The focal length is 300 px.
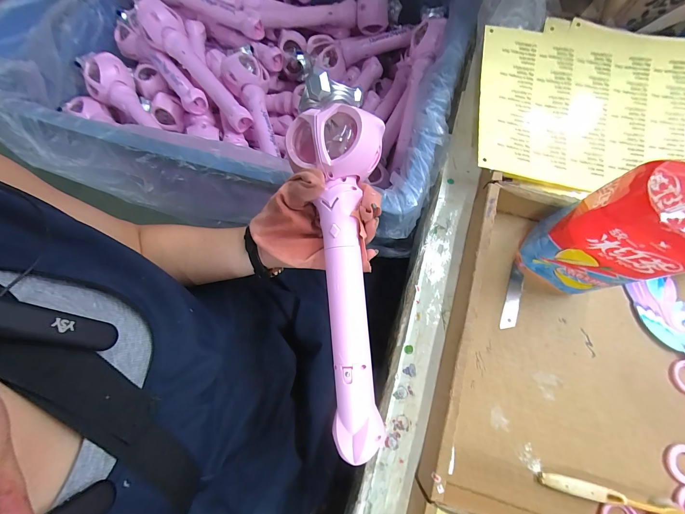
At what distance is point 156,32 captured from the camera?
2.016 feet

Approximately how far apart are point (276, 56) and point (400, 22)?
11.89 inches

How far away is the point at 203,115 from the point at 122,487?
63.6 cm

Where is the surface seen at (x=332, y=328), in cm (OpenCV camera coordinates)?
(-0.9, 7.0, 29.4)

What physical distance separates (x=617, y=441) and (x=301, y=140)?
0.465 m

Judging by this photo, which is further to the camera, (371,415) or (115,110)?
(115,110)

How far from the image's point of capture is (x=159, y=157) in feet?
1.420

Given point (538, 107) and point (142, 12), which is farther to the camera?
point (142, 12)

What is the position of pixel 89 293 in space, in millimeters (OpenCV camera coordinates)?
(-179, 26, 213)

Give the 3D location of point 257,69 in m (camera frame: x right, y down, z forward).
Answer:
(-0.174, -0.384, 0.616)

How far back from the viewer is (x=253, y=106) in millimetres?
629

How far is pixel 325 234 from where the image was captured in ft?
0.973

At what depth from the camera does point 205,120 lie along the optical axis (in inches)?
24.87

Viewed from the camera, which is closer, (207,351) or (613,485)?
(207,351)

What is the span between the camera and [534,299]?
0.372 meters

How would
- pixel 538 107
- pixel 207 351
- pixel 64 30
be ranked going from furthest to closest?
pixel 64 30
pixel 538 107
pixel 207 351

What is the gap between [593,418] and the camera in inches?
13.19

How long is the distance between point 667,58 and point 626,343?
37.9 cm

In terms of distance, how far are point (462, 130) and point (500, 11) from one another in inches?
6.20

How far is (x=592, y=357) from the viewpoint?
35.4 centimetres

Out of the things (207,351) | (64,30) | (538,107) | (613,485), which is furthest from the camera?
(64,30)

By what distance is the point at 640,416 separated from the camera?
33.7 centimetres

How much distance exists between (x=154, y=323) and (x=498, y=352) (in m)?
0.358
